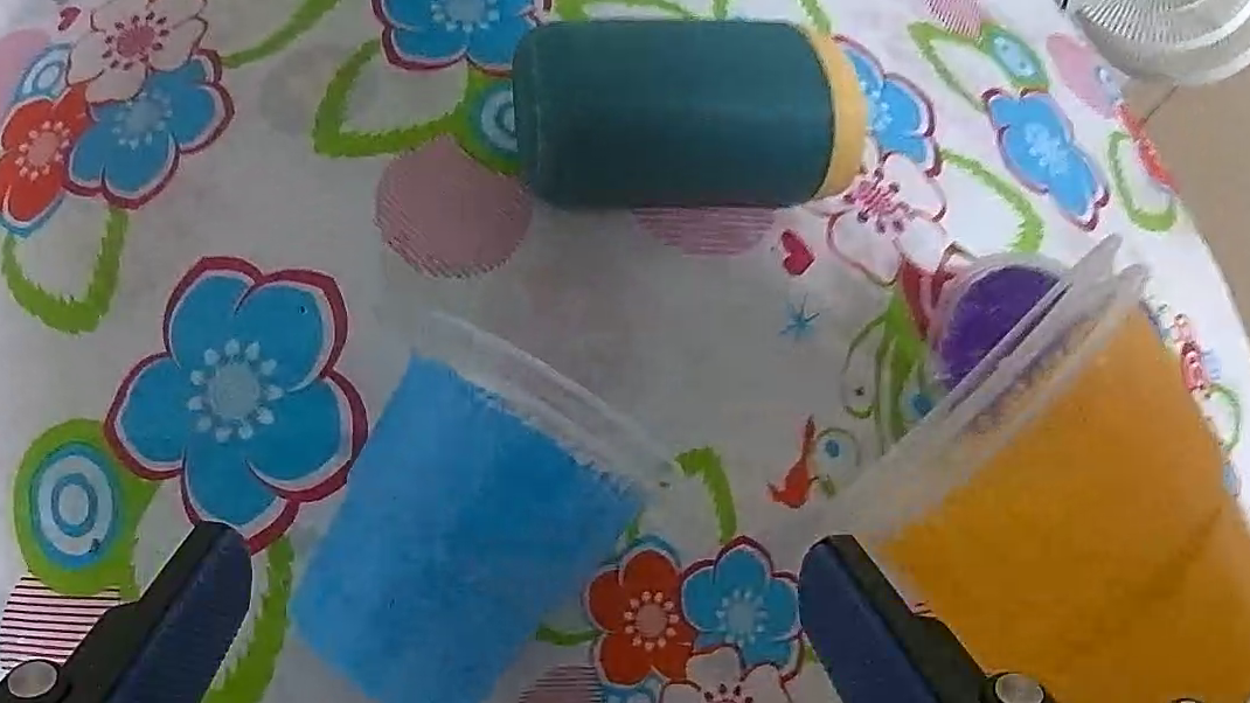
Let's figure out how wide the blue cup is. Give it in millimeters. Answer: 56
